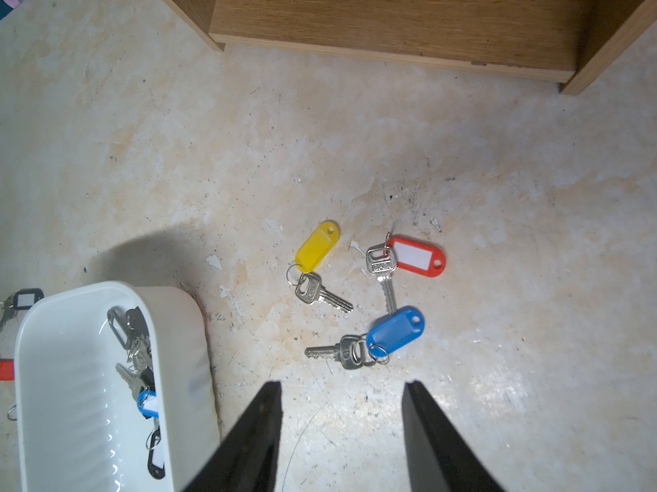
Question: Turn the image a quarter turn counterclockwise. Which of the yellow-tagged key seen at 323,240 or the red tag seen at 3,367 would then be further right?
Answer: the red tag

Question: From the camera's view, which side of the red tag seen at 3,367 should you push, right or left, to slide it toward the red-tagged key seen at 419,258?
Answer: left

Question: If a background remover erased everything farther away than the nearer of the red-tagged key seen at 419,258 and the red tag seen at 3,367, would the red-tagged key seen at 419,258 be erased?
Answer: no

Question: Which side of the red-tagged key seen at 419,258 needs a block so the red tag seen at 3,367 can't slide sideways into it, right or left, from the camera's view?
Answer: left

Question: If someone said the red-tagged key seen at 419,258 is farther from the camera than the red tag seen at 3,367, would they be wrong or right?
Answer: wrong

